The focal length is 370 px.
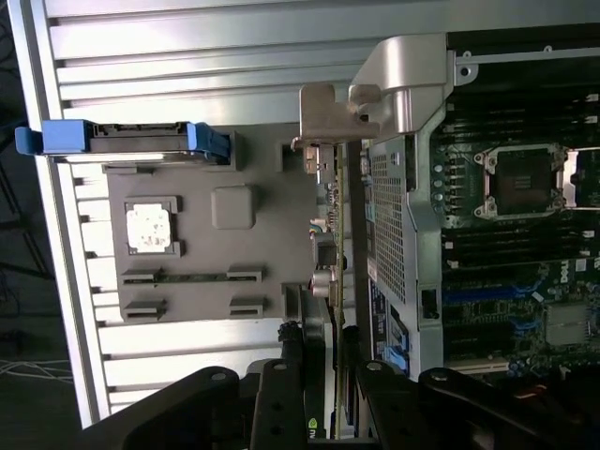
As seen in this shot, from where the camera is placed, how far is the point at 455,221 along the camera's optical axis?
0.39 meters

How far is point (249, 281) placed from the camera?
378 mm

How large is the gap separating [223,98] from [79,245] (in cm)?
22.3

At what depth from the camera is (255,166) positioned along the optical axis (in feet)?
1.27

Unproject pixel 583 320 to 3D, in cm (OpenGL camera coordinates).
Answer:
(31.1, -9.9, -39.9)

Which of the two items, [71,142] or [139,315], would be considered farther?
[139,315]

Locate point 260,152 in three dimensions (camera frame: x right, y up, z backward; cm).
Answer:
(-4.0, 8.1, -38.5)

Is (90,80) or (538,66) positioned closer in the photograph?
(538,66)

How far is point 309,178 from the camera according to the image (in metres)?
0.39

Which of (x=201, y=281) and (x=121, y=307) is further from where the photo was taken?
(x=121, y=307)

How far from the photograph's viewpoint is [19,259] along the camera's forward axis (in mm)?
1242

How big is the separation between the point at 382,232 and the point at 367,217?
0.06 meters

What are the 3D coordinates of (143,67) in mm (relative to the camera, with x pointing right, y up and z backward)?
(-160, 168, -377)

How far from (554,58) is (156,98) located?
1.135ft

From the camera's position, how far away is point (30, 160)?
46.83 inches

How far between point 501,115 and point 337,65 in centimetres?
17.4

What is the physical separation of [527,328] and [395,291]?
0.706ft

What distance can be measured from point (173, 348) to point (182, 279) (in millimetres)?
95

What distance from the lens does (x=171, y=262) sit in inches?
15.67

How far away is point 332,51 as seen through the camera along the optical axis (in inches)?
14.85

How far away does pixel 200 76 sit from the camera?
0.38m
